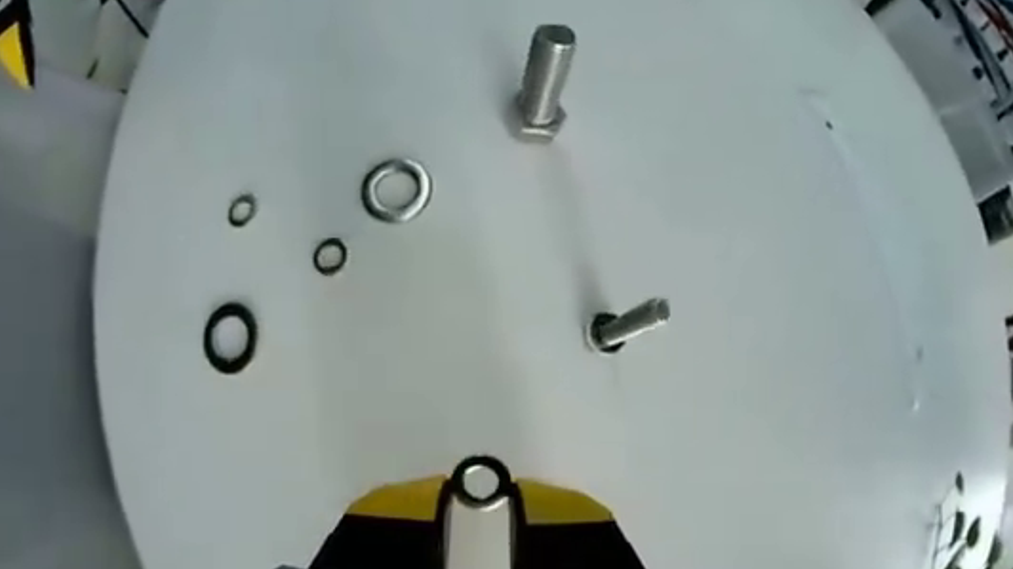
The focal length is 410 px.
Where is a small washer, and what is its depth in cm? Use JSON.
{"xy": [393, 214], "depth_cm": 18.8}
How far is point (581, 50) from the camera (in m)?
0.22
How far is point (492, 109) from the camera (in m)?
0.20
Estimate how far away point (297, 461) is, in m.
0.17
